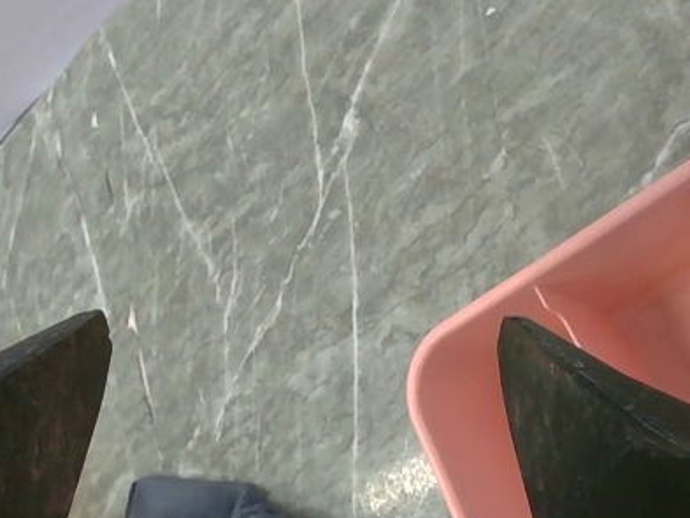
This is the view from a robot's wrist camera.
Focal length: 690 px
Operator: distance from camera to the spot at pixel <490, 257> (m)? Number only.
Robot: 0.343
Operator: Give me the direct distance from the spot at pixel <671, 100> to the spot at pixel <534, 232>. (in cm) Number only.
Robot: 8.2
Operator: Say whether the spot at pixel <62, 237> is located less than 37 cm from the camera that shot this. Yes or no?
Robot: no
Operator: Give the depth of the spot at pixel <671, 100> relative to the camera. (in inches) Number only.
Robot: 11.8
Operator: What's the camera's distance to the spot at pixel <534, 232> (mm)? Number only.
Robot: 331
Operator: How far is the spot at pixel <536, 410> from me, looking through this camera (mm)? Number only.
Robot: 125
